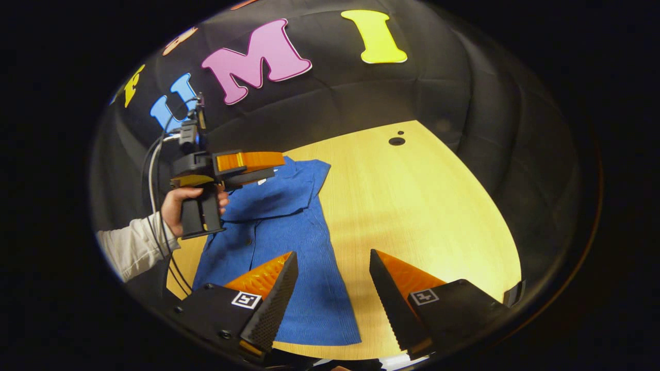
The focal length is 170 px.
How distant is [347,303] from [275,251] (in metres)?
0.20

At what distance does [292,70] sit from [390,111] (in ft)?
1.24

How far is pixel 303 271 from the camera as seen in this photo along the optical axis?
10.66 inches

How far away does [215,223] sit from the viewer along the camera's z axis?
0.21m

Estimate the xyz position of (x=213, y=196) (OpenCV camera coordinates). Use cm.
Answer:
(-19.1, 1.3, 21.8)

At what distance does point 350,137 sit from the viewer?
23.35 inches

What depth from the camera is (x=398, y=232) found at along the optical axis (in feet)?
0.92

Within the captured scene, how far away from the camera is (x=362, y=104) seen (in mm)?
499

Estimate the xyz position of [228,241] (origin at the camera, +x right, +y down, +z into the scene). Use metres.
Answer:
(-0.288, 0.166, 0.375)

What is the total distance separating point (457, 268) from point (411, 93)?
59.2 centimetres

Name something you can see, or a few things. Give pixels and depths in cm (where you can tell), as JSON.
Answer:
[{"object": "white sleeve", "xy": [131, 247]}, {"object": "yellow wooden table", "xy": [423, 206], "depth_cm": 29.9}, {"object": "blue short-sleeved garment", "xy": [289, 232], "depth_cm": 35.5}]

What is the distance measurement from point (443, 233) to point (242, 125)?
0.74 m

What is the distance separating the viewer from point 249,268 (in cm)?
29.7

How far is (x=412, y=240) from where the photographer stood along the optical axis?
25.7cm

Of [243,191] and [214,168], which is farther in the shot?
[243,191]

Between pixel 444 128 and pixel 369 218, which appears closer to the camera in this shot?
pixel 369 218

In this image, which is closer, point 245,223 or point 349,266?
point 349,266

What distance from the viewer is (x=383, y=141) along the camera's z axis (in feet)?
1.68
